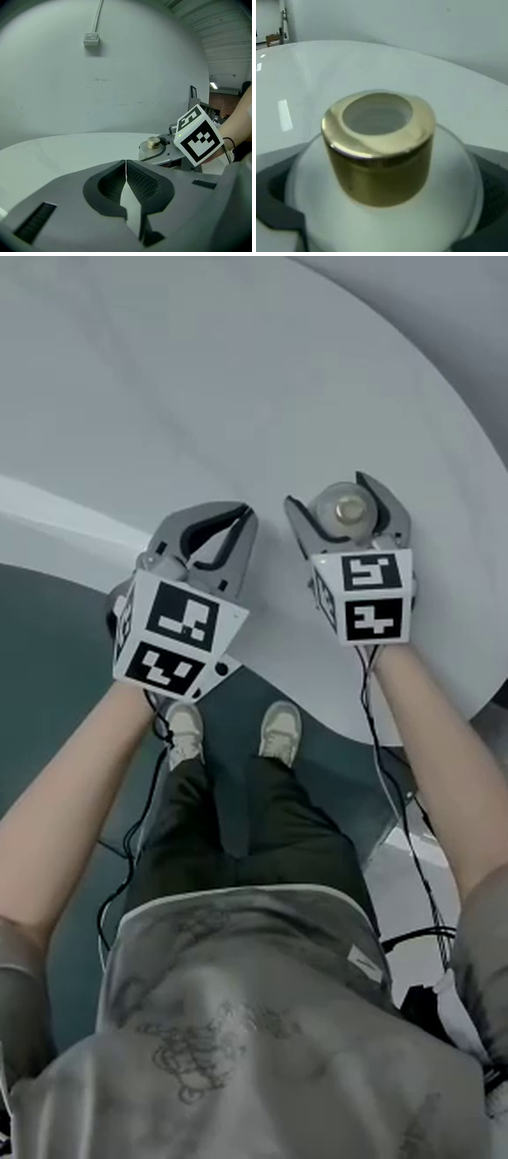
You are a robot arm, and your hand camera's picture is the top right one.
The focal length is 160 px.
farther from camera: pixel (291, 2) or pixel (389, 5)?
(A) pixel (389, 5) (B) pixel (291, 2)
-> (B)
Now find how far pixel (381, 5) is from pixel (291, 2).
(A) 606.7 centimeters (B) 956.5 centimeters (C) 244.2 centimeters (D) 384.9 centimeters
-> (C)
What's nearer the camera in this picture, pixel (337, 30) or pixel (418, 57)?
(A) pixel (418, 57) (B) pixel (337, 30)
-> (A)
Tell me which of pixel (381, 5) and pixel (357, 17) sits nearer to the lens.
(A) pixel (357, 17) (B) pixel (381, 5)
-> (B)
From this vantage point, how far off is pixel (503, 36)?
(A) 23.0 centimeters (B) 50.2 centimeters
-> (A)
